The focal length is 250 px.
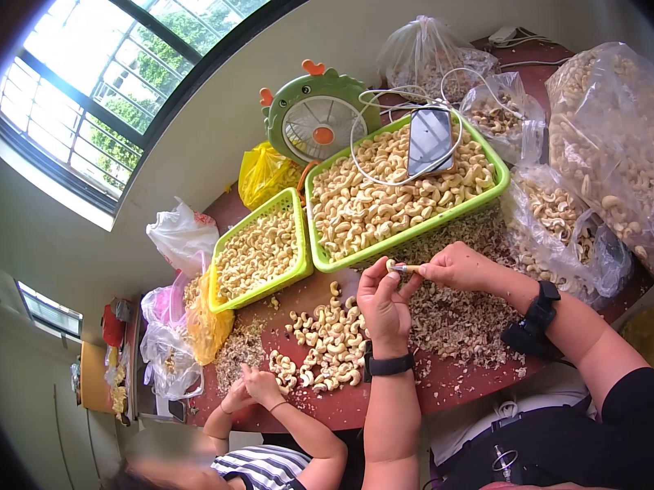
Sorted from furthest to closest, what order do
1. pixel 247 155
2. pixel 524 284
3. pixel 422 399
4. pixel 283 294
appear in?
1. pixel 247 155
2. pixel 283 294
3. pixel 422 399
4. pixel 524 284

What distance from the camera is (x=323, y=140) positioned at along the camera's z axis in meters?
0.512

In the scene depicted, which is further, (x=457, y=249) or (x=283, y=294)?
(x=283, y=294)

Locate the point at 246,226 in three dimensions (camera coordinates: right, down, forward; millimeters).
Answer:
(-221, -51, 661)

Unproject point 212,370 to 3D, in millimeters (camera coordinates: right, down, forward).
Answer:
(-351, 366, 627)

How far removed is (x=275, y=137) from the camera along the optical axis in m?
0.528

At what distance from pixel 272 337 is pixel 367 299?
304 millimetres

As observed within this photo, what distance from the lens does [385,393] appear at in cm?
28.8

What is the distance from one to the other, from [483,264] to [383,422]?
250 millimetres

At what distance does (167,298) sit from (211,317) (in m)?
0.380

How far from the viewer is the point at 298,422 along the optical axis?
0.363 metres

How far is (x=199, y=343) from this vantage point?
611 mm

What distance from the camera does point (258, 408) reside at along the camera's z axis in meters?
0.494

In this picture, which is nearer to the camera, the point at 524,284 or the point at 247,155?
the point at 524,284

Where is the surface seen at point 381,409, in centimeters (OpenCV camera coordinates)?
(7.0, 22.5, 28.4)

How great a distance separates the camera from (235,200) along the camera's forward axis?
3.238 feet

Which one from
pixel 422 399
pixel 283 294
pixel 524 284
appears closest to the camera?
pixel 524 284

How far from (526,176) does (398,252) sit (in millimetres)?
262

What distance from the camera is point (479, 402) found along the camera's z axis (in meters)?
0.325

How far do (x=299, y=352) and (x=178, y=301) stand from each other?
0.603 metres

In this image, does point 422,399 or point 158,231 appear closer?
point 422,399

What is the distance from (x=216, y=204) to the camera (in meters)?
1.030

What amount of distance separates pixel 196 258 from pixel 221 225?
203 millimetres
